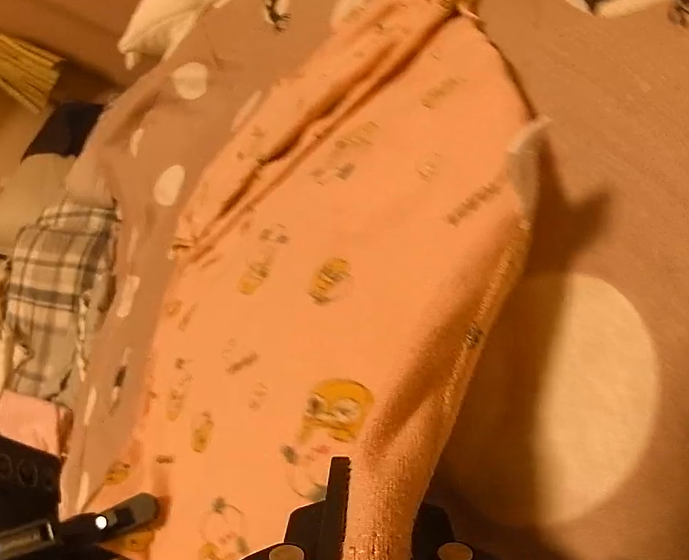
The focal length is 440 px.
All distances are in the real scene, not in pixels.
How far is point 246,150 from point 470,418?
1.206 ft

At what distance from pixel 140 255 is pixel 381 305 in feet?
1.964

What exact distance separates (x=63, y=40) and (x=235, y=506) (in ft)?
6.211

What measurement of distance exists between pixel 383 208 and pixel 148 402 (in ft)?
0.860

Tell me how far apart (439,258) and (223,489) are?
0.144m

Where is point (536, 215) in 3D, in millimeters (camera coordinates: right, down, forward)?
(58, -21, 125)

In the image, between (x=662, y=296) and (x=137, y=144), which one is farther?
(x=137, y=144)

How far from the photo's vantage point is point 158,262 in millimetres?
558

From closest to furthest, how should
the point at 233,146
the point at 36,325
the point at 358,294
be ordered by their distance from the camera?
1. the point at 358,294
2. the point at 233,146
3. the point at 36,325

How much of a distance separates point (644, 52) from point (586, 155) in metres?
0.053

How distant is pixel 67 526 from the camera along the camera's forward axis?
7.54 inches

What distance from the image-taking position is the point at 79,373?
0.749 meters

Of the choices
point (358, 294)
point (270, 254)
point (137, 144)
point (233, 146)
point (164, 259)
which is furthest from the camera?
point (137, 144)

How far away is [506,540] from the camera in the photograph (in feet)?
0.289

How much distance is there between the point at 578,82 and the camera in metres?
0.133

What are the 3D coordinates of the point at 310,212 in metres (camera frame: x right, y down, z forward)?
(-0.019, -0.037, 0.242)

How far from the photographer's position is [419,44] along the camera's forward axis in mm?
234

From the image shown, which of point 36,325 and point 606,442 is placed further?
point 36,325

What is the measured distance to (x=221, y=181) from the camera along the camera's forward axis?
429mm

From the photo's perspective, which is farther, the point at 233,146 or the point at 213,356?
the point at 233,146

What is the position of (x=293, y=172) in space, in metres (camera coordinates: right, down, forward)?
(-0.034, -0.073, 0.291)

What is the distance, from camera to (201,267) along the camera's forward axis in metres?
0.366

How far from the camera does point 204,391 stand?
0.822 feet
